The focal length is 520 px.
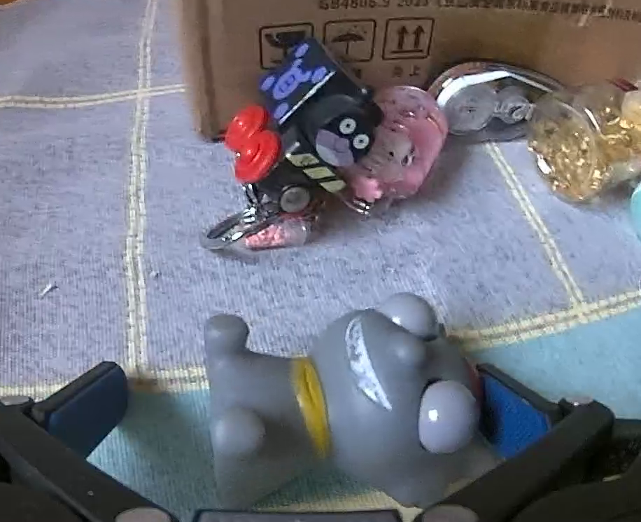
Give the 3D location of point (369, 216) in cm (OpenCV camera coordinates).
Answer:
(1.8, -1.6, 19.2)

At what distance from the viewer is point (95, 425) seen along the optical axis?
0.364ft

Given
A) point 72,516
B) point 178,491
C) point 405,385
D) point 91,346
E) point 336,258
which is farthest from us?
point 336,258

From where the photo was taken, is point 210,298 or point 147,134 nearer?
point 210,298

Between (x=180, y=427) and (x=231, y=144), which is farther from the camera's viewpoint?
(x=231, y=144)

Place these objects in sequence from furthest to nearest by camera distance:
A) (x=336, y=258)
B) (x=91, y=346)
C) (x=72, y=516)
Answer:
(x=336, y=258)
(x=91, y=346)
(x=72, y=516)

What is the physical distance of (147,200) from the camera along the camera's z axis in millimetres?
192

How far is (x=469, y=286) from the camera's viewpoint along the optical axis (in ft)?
0.58

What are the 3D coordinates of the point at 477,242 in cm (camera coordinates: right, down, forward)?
(5.9, -0.7, 18.9)

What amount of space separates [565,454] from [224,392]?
0.240 ft

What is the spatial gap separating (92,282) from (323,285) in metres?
0.08

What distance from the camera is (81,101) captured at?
0.22 meters

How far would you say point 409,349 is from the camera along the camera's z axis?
0.12m

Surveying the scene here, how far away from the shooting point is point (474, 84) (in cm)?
19.7

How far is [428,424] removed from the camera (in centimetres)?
10.6

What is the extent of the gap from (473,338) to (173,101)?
16.7cm

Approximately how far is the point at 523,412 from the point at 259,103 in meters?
0.15

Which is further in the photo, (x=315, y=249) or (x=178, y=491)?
(x=315, y=249)

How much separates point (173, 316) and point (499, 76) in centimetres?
15.8

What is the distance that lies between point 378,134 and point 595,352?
10.8cm

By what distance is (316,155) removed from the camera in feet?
0.52

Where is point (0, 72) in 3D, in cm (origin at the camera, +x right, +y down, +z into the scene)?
(-17.8, -10.4, 23.8)

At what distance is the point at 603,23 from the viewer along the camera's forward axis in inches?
7.66
